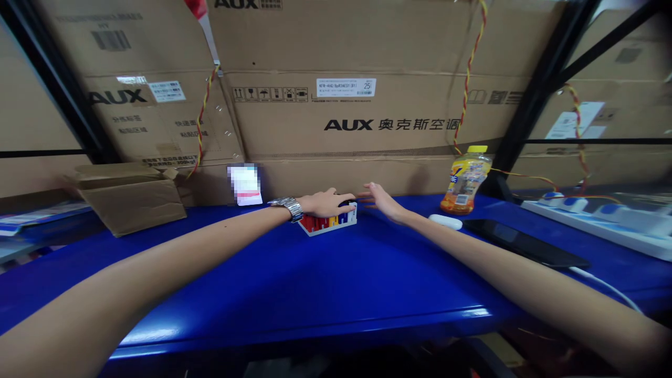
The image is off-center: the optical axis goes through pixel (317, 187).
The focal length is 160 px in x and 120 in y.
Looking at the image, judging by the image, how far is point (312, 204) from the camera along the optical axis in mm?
277

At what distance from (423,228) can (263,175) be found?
436 mm

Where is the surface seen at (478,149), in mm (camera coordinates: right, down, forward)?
(357, -112, 361)

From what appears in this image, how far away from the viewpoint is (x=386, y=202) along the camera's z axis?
319mm

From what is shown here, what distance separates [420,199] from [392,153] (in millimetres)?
230

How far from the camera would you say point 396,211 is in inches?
12.14

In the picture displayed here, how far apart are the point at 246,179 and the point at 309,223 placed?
0.286 m

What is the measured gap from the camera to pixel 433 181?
549 mm

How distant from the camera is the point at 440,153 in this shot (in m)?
0.502

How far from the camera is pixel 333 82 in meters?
0.393

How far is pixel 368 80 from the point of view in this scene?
0.393 meters

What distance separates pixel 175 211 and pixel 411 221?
537mm

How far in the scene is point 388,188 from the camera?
1.768ft

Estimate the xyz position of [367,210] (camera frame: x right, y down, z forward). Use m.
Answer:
(0.135, 0.081, 0.438)

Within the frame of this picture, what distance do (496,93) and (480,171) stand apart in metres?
0.313

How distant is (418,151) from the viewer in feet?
1.617

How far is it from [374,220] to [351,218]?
0.071 meters

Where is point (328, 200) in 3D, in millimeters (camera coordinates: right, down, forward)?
(20, 31, 298)
